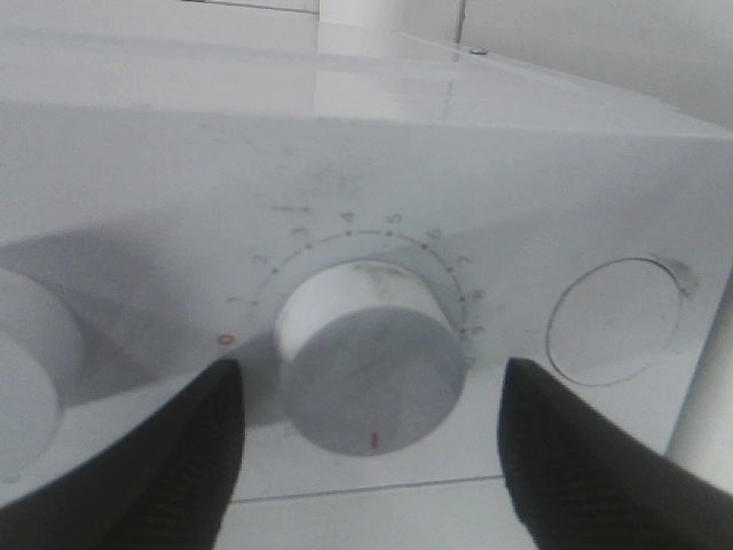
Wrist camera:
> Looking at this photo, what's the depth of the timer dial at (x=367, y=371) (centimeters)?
10.9 centimeters from the camera.
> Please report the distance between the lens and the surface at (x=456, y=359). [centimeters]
Roughly 11.2 centimeters from the viewpoint.
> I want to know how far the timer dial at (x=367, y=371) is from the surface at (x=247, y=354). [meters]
0.028 meters or so.
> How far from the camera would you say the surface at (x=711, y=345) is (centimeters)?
The camera is 16.5 centimeters from the surface at (x=711, y=345).
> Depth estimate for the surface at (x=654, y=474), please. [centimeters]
7.8 centimeters from the camera.
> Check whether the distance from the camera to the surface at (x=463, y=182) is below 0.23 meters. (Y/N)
Y
